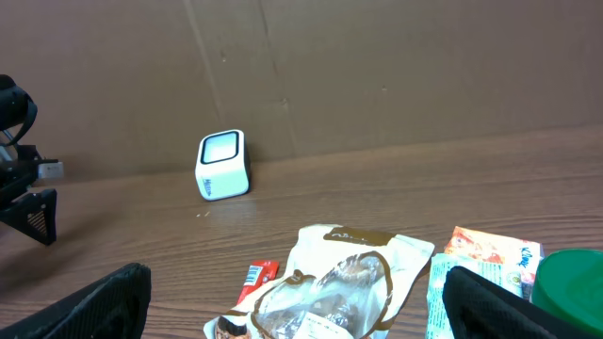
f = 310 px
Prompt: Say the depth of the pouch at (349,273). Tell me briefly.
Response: I'd say 30 centimetres.

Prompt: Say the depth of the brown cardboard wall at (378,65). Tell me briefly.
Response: 54 centimetres or so.

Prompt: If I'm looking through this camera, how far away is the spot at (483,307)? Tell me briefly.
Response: Close to 7 centimetres.

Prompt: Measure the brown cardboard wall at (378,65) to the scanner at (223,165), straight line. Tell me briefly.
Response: Best guess: 32 centimetres.

